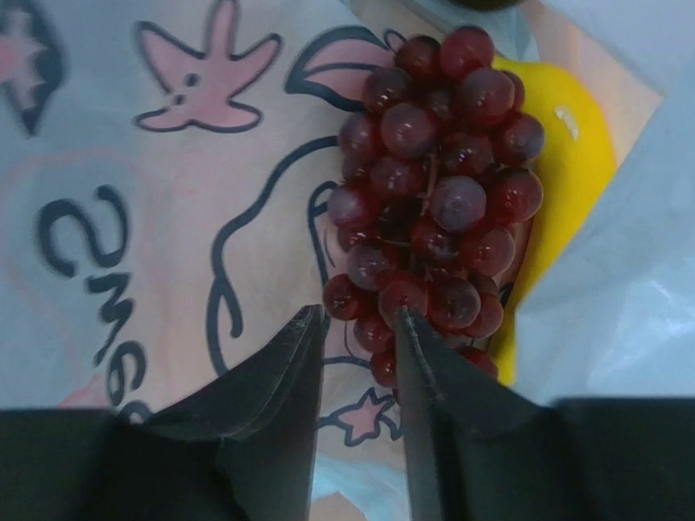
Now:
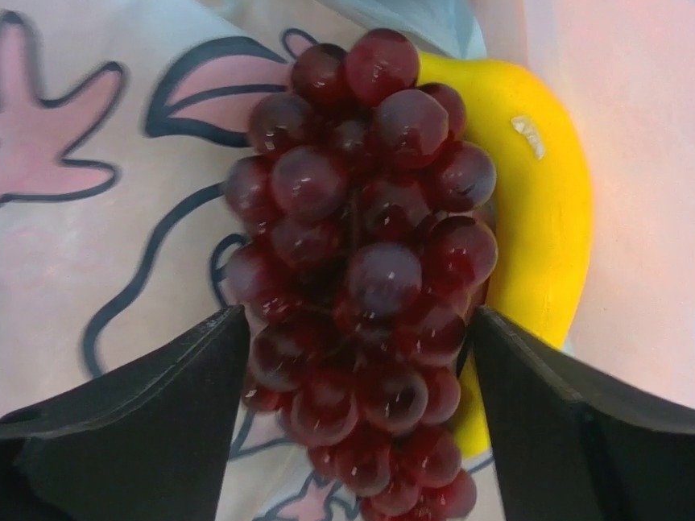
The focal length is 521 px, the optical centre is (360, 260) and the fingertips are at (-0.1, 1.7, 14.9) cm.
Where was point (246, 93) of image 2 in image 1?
[358, 69]
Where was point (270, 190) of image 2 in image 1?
[376, 134]
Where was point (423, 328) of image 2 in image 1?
[482, 244]
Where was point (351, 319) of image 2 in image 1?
[425, 239]
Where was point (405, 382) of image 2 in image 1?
[464, 290]
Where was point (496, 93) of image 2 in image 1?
[544, 87]
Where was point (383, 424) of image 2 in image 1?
[444, 323]
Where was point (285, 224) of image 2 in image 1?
[384, 161]
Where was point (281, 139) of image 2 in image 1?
[388, 98]
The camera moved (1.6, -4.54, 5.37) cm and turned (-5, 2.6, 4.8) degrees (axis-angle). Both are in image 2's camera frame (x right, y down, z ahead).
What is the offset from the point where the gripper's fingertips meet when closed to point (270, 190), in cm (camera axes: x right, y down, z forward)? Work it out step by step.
In image 1: (376, 134)
Lens distortion: small
Corrected for the turn = (376, 134) rotated by (5, -2.6, -4.8) degrees = (340, 85)
Shift in y = 85 - 190 = -105 px
Pixels from centre = 85 - 260 = -175 px
Depth = (focal length · move down - pixels from centre · move ahead) / shift = (521 · (-4.54) - (-175) · 5.37) / (-105) = (-2365.34 - (-939.75)) / (-105) = -1425.59 / (-105) = 13.6 cm
Right of the camera = (x - centre x) · depth / focal length = (270 - 360) · 13.6 / 521 = -2.3 cm
Down from the camera = (y - centre y) · depth / focal length = (190 - 260) · 13.6 / 521 = -1.8 cm
Offset = (right, down, depth) - fingertips = (-2.3, -1.8, 13.6) - (-0.1, 1.7, 14.9) = (-2.2, -3.5, -1.3) cm
If I closed now, would that point be between the fingertips? no
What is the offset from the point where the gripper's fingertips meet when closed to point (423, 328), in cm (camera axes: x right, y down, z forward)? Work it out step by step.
In image 1: (482, 244)
Lens distortion: small
Corrected for the turn = (482, 244) rotated by (5, -2.6, -4.8) degrees = (454, 189)
Shift in y = 189 - 328 = -139 px
Pixels from centre = 189 - 260 = -71 px
Depth = (focal length · move down - pixels from centre · move ahead) / shift = (521 · (-4.54) - (-71) · 5.37) / (-139) = (-2365.34 - (-381.27)) / (-139) = -1984.07 / (-139) = 14.3 cm
Right of the camera = (x - centre x) · depth / focal length = (423 - 360) · 14.3 / 521 = 1.7 cm
Down from the camera = (y - centre y) · depth / focal length = (328 - 260) · 14.3 / 521 = 1.9 cm
Offset = (right, down, depth) - fingertips = (1.7, 1.9, 14.3) - (-0.1, 1.7, 14.9) = (1.8, 0.2, -0.6) cm
If I closed now, would that point be between the fingertips? yes
